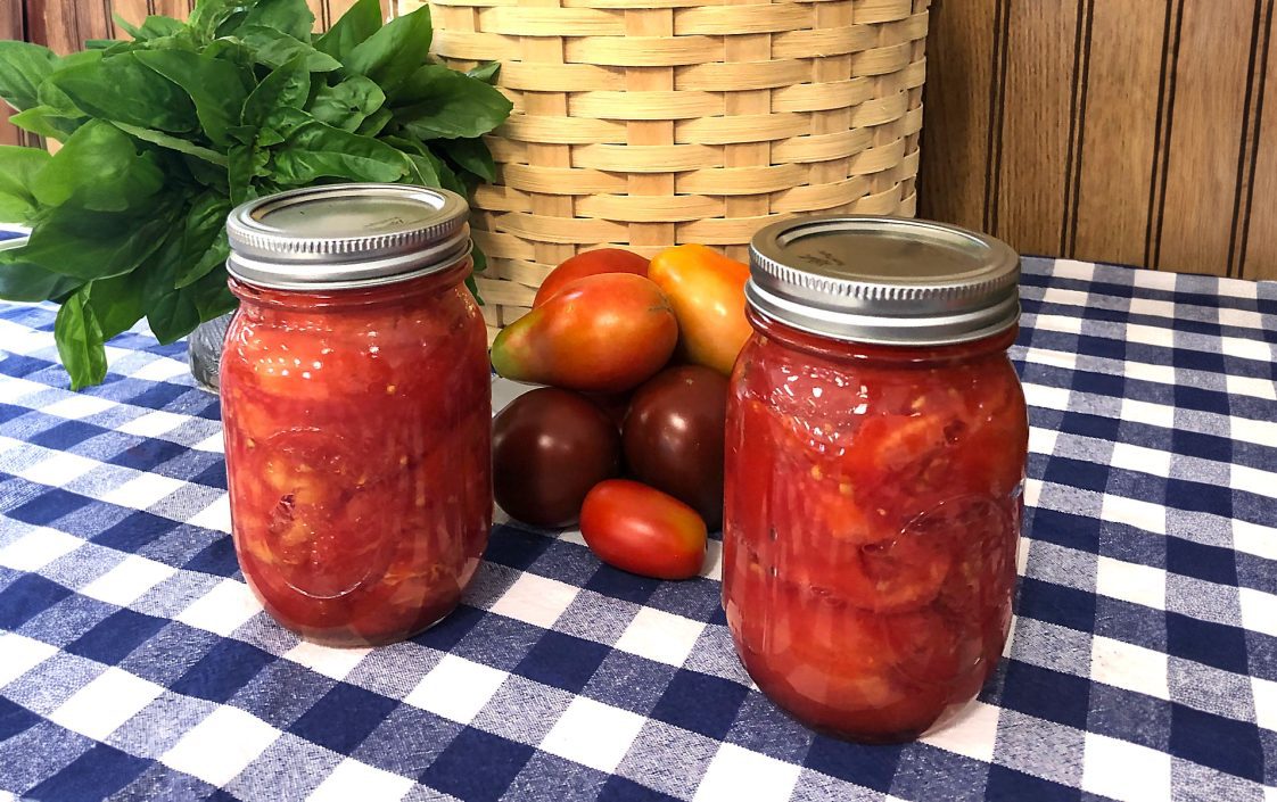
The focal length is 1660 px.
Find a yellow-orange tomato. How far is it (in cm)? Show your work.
Position in the image: (592, 336)
Endpoints: (492, 360), (674, 319)
Apparent size = √((674 - 492)² + (360 - 319)²) = 187 px
Actual size ≈ 6.2 cm
Distance from the camera = focal length × actual size / apparent size = 1660 × 6.2 / 187 = 55.0 cm
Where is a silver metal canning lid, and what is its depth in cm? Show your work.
Position in the image: (882, 279)
Endpoints: (750, 269), (1018, 291)
Apparent size = √((1018 - 750)² + (291 - 269)²) = 269 px
Actual size ≈ 7.0 cm
Distance from the camera = focal length × actual size / apparent size = 1660 × 7.0 / 269 = 43.2 cm
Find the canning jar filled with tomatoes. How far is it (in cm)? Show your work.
Position in the image: (872, 470)
Endpoints: (865, 738), (883, 221)
Apparent size = √((883 - 865)² + (738 - 221)²) = 517 px
Actual size ≈ 13.7 cm
Distance from the camera = focal length × actual size / apparent size = 1660 × 13.7 / 517 = 44.0 cm
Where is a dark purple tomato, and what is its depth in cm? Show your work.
Position in the image: (681, 437)
Endpoints: (670, 368), (711, 530)
Apparent size = √((711 - 670)² + (530 - 368)²) = 167 px
Actual size ≈ 5.5 cm
Distance from the camera = focal length × actual size / apparent size = 1660 × 5.5 / 167 = 54.7 cm
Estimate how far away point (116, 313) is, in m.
0.57
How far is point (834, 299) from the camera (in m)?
0.42
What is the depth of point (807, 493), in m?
0.44
